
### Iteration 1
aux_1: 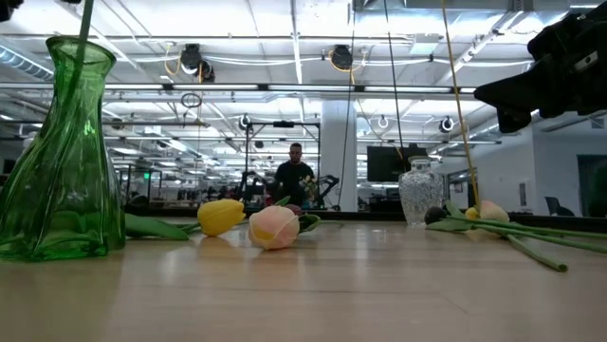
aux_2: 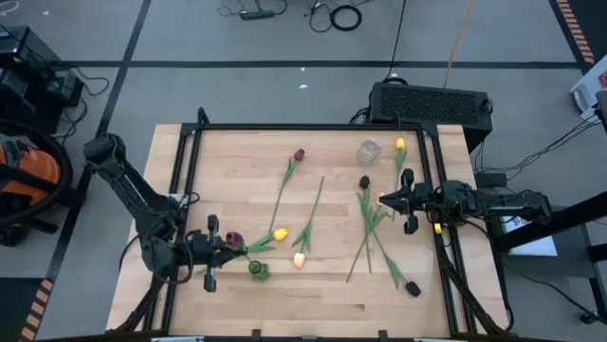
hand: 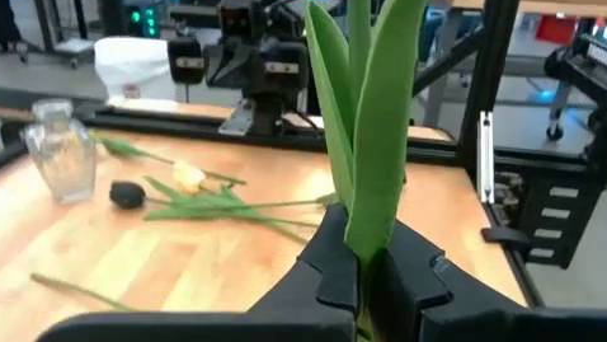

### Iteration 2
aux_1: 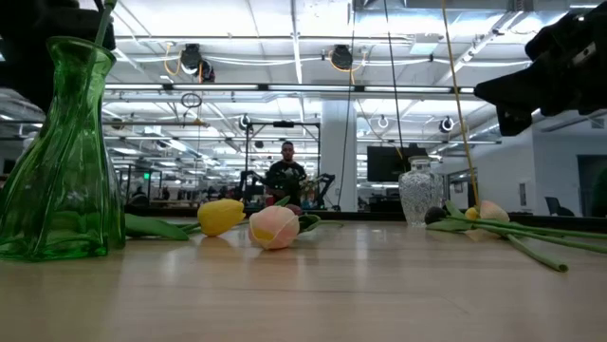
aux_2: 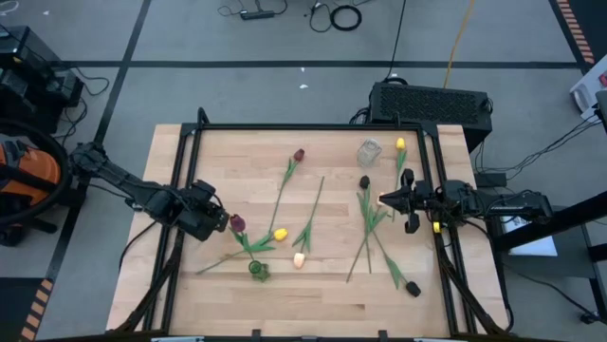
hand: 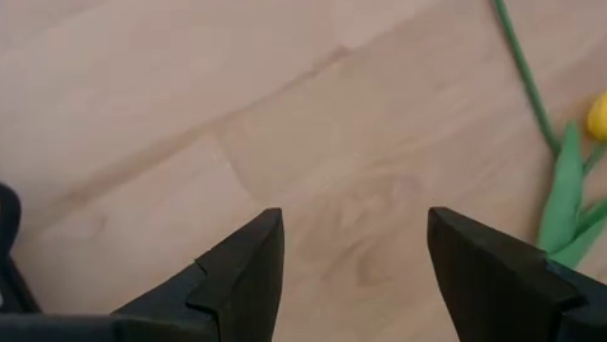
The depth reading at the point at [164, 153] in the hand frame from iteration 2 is 22.2cm.
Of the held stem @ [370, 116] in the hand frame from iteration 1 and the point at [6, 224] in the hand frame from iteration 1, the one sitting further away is the point at [6, 224] in the hand frame from iteration 1.
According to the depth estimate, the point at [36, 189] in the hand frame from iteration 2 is 21.4cm from the camera.
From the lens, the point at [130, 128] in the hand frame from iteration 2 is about 22.1cm away.
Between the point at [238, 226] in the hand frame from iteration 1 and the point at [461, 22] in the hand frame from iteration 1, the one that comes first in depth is the point at [238, 226] in the hand frame from iteration 1.
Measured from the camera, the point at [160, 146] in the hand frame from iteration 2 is 22.2cm away.
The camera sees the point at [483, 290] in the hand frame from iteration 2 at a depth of 7.6cm.
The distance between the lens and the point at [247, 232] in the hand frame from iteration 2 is 8.9cm.
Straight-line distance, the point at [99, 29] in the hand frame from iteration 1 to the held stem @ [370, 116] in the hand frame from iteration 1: 582.1cm.
